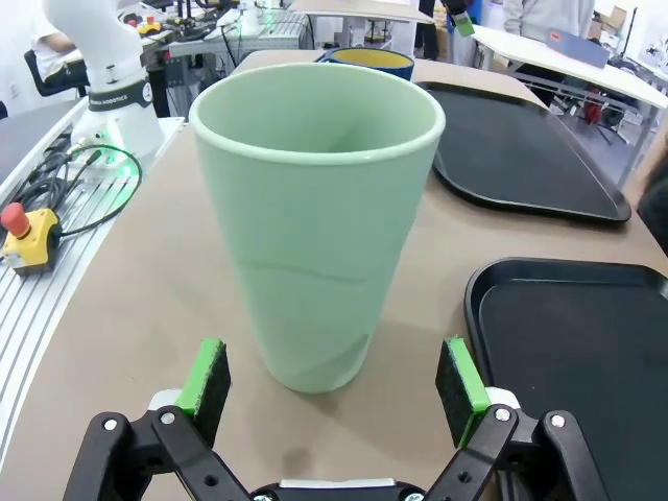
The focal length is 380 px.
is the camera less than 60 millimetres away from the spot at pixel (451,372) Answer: No
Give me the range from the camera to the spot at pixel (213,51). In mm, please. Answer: 1432 millimetres or so.
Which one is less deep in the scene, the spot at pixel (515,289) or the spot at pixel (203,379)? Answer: The spot at pixel (203,379) is nearer the lens.
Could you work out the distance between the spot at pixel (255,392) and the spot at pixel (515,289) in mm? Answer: I get 207 millimetres.
